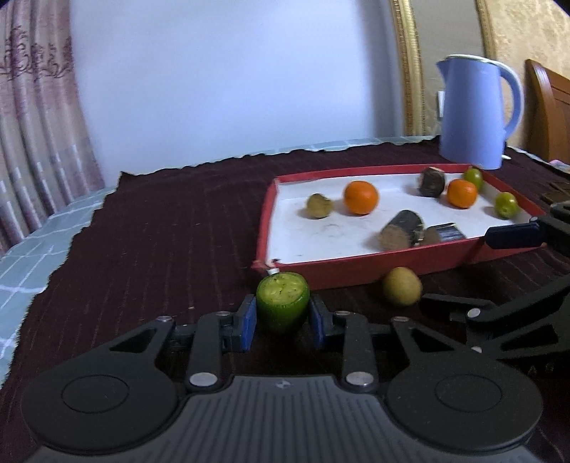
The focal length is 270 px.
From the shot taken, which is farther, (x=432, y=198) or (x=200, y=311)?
(x=432, y=198)

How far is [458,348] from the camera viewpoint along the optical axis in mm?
64

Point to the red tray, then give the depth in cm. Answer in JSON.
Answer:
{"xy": [356, 274], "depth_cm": 19.2}

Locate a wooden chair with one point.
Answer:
[549,110]

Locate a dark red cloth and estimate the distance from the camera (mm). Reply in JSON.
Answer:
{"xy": [160, 232], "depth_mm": 340}

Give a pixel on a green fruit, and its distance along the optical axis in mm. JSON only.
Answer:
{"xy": [282, 303], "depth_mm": 140}

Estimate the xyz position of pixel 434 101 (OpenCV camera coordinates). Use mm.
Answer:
(491, -441, 680)

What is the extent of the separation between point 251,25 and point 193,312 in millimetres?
888

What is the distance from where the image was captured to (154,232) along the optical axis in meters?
0.343

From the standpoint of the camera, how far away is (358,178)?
1.138ft

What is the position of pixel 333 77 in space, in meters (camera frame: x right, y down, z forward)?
(0.166, -0.529, 0.760)

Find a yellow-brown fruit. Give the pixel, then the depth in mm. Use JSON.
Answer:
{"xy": [402, 286], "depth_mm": 173}

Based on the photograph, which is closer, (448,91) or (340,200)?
(340,200)

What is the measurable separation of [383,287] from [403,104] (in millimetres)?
753

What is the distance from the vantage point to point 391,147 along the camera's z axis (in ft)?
1.770

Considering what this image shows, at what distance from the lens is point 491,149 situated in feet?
1.288

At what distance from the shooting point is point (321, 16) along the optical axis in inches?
25.35

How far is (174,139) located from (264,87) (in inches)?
14.95

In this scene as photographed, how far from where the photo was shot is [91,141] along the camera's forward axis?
865mm

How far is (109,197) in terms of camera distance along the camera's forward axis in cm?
51.9

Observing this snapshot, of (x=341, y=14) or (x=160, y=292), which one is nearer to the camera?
(x=160, y=292)

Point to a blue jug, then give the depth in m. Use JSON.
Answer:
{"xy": [476, 110], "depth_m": 0.371}

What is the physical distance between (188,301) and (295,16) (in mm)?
895
